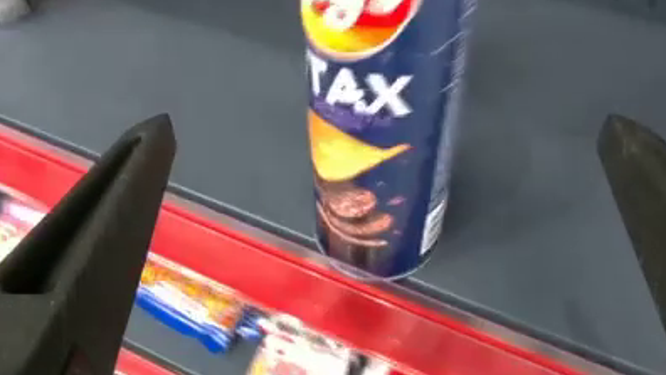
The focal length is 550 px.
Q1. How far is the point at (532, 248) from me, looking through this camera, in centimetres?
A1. Approx. 27.4 cm.

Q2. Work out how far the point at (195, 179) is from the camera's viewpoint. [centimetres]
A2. Approx. 30.2 cm.

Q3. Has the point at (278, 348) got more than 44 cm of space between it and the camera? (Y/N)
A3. Y.

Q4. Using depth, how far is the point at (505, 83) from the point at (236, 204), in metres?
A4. Approx. 0.195 m.

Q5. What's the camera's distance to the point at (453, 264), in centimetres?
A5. Approx. 26.7 cm.

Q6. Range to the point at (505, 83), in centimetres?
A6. Approx. 35.9 cm.

